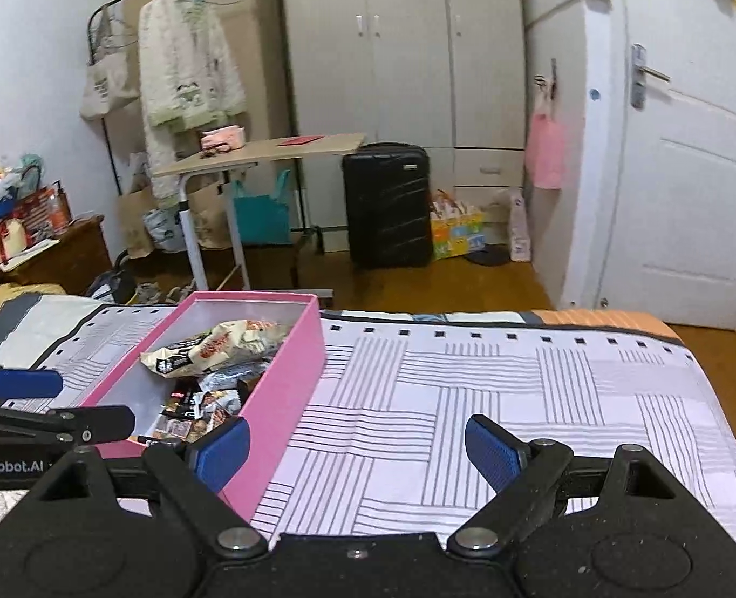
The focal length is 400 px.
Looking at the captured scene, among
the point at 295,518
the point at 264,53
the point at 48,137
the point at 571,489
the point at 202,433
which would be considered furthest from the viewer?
the point at 264,53

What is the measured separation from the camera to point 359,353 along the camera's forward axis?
57.4 centimetres

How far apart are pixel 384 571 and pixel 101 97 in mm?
2055

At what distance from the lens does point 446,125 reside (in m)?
1.669

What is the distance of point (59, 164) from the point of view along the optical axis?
4.336ft

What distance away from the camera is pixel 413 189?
1601 millimetres

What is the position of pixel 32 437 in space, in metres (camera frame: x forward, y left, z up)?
(0.093, 0.112, -0.043)

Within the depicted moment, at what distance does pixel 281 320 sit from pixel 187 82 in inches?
50.63

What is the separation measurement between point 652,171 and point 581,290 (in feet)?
1.701

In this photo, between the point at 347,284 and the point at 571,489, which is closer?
the point at 571,489

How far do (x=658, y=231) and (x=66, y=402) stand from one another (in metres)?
1.699

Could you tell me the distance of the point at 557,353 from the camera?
529 millimetres

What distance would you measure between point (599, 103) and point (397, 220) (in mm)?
949

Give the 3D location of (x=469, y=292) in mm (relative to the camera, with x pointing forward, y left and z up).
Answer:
(1587, -405, 28)

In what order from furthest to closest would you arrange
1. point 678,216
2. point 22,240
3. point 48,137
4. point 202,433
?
point 48,137, point 678,216, point 22,240, point 202,433

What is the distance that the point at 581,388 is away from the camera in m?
0.461

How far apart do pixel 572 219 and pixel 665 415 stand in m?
1.010

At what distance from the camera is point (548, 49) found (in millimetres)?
1258

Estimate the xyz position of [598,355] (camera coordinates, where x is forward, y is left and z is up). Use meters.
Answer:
(0.512, -0.334, -0.075)

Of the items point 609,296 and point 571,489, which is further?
point 609,296

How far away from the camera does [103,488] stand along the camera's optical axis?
59mm

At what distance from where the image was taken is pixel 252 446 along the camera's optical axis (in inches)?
13.69

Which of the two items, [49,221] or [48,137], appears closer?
[49,221]
